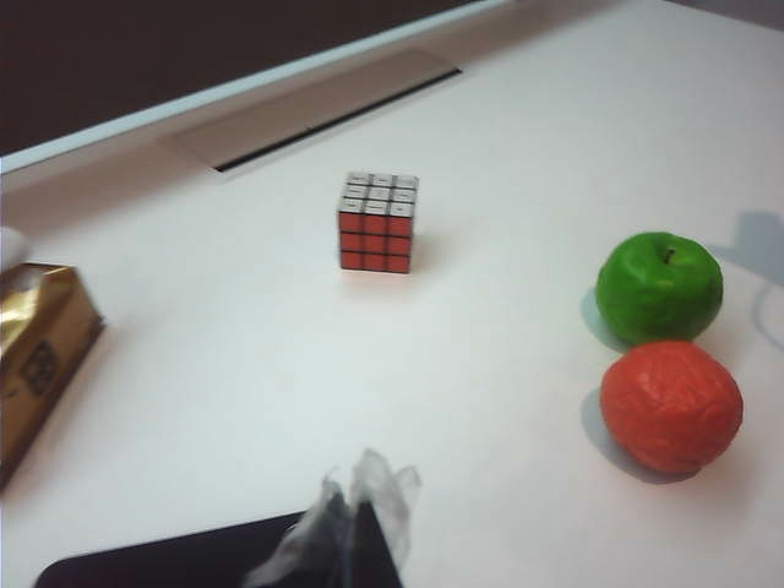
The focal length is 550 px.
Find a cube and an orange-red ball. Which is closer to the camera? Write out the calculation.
Cube: pixel (376, 205), depth ≈ 42.1 cm
Orange-red ball: pixel (670, 401), depth ≈ 29.1 cm
Comparison: 29.1 < 42.1
Closer: orange-red ball
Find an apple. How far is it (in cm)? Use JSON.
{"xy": [659, 284], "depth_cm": 35.4}
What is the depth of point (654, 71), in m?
0.758
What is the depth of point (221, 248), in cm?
46.7
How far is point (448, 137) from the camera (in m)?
0.614
